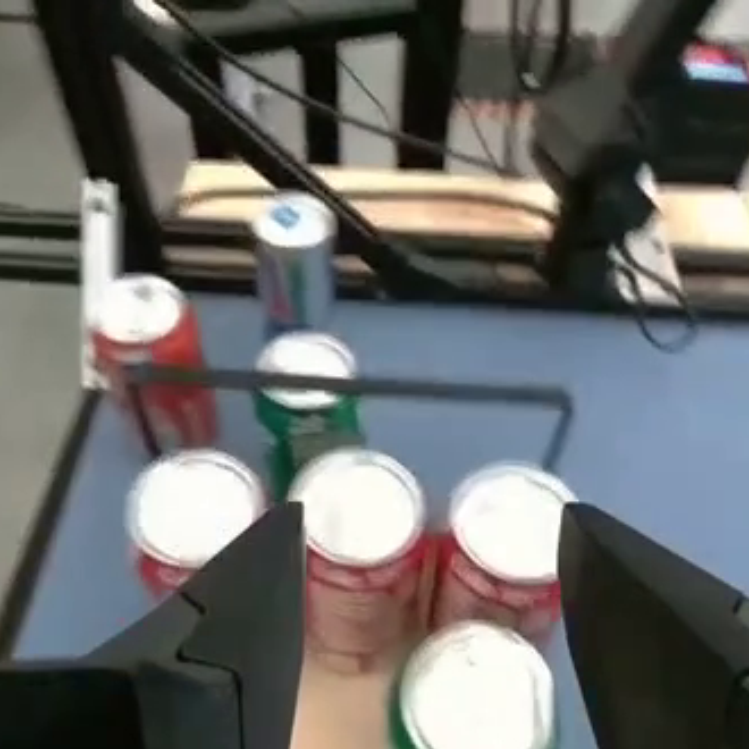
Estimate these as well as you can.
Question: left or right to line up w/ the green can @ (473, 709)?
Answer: Hmm, right.

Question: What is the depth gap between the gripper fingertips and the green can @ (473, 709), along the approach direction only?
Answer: Roughly 4.2 in.

